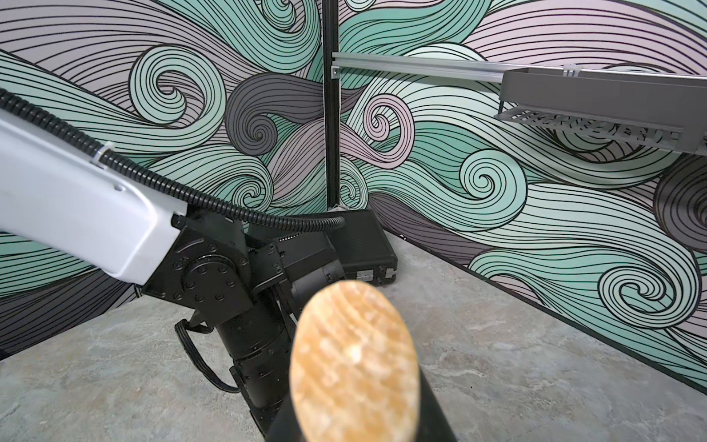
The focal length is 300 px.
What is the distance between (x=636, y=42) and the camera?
0.398 meters

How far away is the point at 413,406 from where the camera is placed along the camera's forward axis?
6.8 cm

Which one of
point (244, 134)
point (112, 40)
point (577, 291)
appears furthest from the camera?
point (244, 134)

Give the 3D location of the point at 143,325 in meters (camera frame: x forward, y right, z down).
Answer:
(0.528, -0.361, 0.166)

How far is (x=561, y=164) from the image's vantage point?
51.9cm

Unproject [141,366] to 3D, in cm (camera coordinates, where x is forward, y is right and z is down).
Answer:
(46.6, -31.9, 20.2)

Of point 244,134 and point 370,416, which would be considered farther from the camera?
point 244,134

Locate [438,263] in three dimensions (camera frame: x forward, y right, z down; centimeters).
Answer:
(69.6, 19.7, 9.0)

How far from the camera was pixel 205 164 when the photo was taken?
64.0 cm

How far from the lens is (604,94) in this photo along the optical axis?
32.9cm

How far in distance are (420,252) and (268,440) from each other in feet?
2.254

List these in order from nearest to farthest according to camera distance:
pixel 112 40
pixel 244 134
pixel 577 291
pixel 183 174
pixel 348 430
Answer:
pixel 348 430
pixel 112 40
pixel 577 291
pixel 183 174
pixel 244 134

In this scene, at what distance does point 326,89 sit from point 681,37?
667 millimetres

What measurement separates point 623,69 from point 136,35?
0.763 meters

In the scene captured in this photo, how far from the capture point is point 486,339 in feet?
1.744

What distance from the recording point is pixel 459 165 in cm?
65.0

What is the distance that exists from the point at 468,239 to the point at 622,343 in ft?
1.011

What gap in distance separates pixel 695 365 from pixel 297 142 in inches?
33.83

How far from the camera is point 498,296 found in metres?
0.621

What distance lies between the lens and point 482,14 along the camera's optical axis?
0.516 meters

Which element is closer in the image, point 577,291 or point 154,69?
point 154,69

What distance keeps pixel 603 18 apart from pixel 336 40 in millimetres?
549

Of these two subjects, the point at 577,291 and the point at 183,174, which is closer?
the point at 577,291
